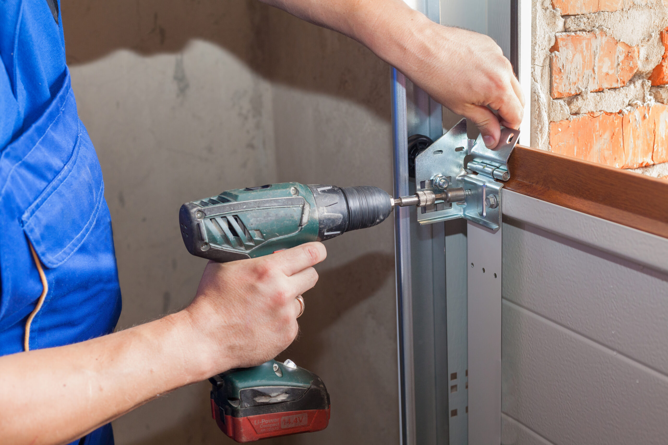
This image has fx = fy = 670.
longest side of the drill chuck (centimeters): 7.7
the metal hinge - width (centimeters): 11.6
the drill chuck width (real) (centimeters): 4.5
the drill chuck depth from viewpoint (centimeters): 69.0
